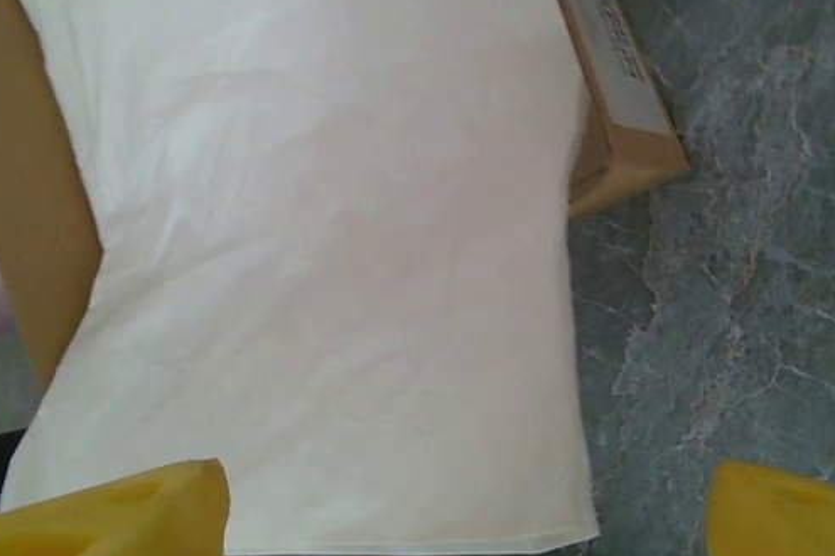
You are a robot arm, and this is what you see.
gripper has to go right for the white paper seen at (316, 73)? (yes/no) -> no
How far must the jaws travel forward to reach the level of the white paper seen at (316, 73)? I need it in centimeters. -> 11.8 centimeters
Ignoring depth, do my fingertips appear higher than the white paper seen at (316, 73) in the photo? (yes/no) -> no
